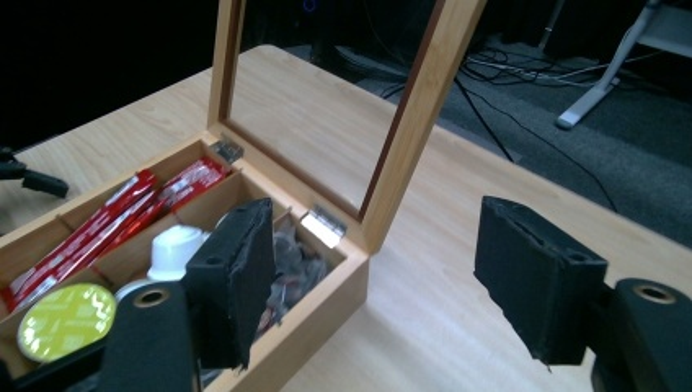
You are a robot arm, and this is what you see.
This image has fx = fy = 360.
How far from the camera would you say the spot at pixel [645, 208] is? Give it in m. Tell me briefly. It's roughly 1.21 m from the lens.
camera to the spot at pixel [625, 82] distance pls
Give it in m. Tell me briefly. I'd estimate 1.71 m.
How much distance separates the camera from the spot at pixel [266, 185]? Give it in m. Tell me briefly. 0.32 m.
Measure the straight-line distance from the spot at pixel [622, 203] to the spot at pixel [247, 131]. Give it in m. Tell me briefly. ~1.38 m
